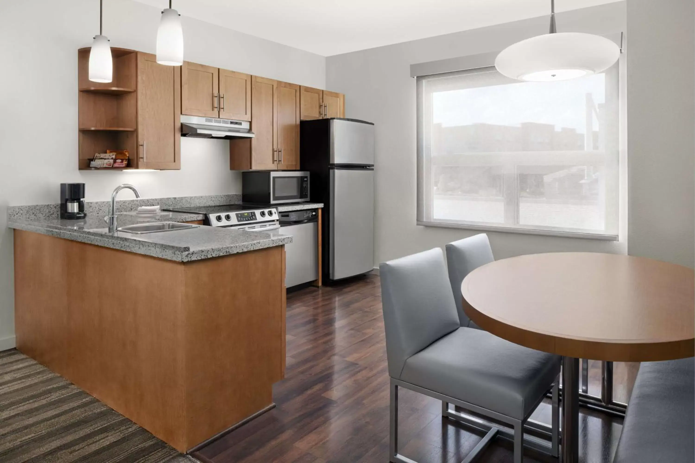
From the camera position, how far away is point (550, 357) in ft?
6.10

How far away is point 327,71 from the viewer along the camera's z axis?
594 centimetres

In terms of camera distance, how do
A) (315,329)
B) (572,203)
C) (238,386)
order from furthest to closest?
(572,203) → (315,329) → (238,386)

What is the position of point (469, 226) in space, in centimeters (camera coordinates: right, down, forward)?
(123, -5, 490)

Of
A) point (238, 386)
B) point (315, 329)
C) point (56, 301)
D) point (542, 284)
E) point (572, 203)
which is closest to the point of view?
point (542, 284)

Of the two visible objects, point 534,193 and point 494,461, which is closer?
point 494,461

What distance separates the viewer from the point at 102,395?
2490mm

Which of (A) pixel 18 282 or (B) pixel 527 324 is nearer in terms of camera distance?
(B) pixel 527 324

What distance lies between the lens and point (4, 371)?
2.94m

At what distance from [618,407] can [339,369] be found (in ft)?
4.83

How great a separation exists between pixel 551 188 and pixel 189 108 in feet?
10.7

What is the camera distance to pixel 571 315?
4.84 feet

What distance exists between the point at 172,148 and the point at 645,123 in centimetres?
334

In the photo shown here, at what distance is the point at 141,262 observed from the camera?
2.15m

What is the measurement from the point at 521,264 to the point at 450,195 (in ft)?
9.24

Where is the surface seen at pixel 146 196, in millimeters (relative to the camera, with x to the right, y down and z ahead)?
(-1696, -292, 4098)

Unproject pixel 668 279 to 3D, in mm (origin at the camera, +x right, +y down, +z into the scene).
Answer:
(1291, 194, 1951)

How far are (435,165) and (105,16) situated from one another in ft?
10.7

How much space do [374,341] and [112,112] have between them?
2.69 metres

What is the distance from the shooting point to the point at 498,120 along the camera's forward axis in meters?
4.71

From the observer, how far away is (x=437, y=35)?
16.5 ft

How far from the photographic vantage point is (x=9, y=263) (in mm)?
3342

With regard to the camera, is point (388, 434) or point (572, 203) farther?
point (572, 203)
